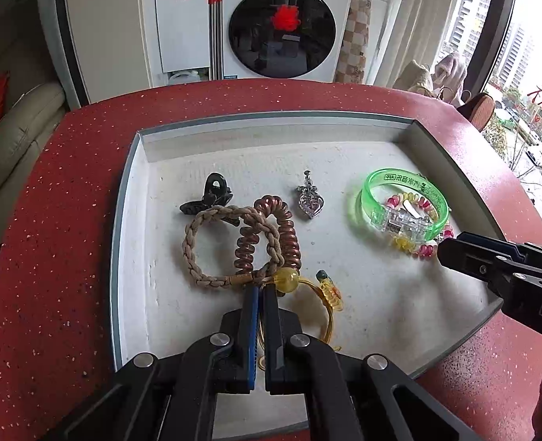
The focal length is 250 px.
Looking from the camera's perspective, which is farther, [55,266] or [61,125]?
[61,125]

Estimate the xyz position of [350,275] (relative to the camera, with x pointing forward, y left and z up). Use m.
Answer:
(0.153, -0.052, -0.036)

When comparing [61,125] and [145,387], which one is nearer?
[145,387]

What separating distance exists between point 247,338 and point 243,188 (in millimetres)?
127

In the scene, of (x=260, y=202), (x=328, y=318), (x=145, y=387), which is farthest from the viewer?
(x=260, y=202)

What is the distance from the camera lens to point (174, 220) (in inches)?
6.54

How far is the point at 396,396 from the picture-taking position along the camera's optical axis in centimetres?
5.4

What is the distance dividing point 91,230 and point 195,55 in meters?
1.11

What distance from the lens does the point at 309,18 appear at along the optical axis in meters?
0.83

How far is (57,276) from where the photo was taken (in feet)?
0.43

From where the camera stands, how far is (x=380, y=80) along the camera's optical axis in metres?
1.04

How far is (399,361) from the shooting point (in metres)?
0.12

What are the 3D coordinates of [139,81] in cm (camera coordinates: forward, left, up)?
(68.3, 46.3, 50.4)

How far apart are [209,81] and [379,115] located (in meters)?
0.24

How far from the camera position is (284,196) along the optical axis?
186 mm

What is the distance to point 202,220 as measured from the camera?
0.15m

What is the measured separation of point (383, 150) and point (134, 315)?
27.0 cm
